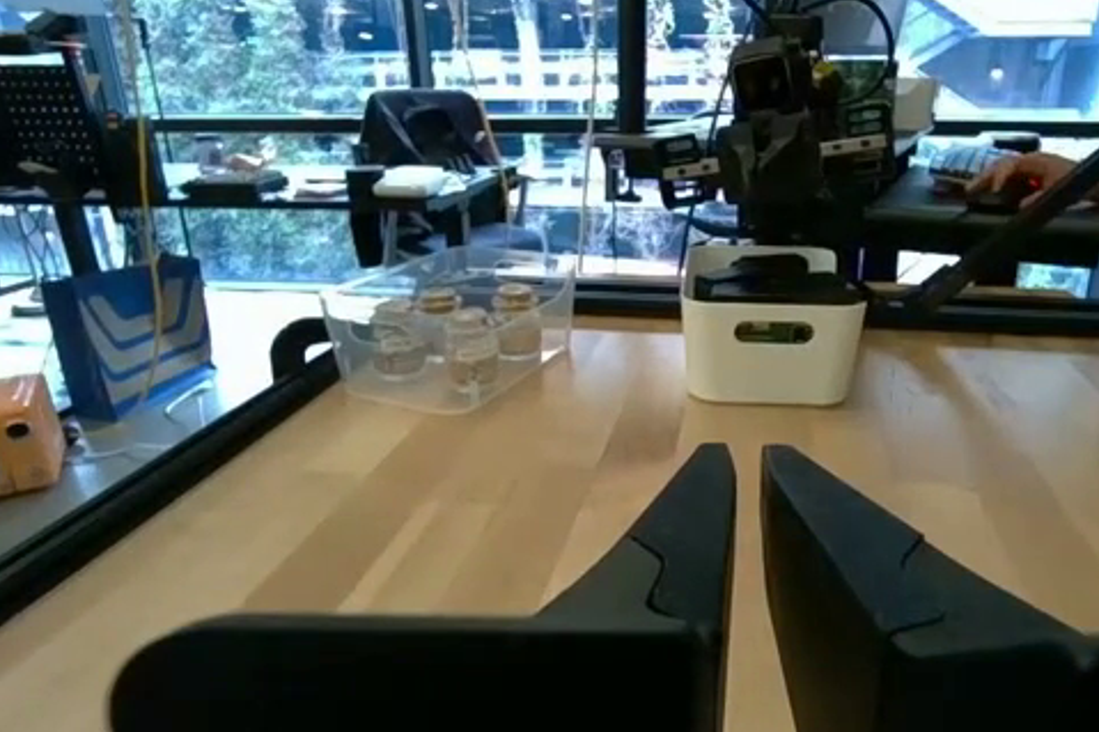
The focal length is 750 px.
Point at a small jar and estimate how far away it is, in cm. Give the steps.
Location: (519, 320)
Opposite edges: (517, 283), (517, 356)
Size in the image = 356 − 283 = 73 px
Actual size ≈ 6.4 cm
Distance from the camera = focal length × actual size / size in the image = 750 × 6.4 / 73 = 65.8 cm
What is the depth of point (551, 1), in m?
3.032
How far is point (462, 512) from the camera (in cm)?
43.1
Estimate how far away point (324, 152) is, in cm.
332.6
